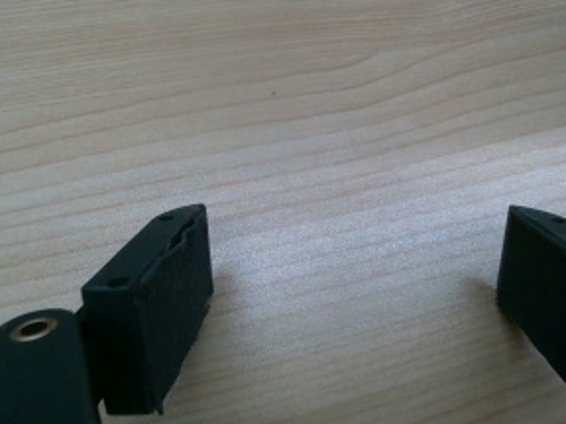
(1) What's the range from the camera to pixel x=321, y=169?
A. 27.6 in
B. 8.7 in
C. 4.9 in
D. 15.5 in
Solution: C. 4.9 in
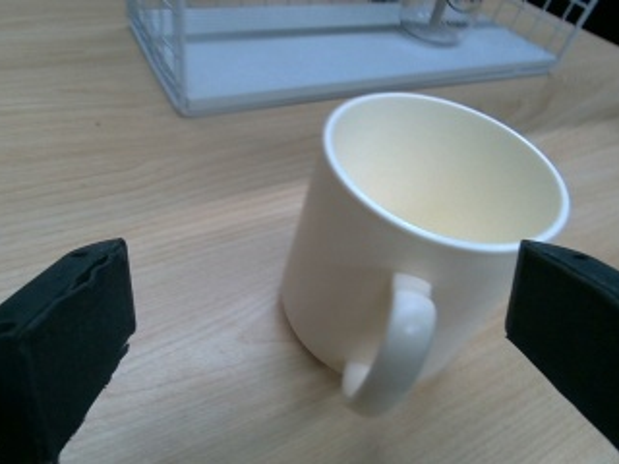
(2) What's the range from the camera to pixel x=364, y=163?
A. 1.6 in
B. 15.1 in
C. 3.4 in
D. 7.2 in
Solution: D. 7.2 in
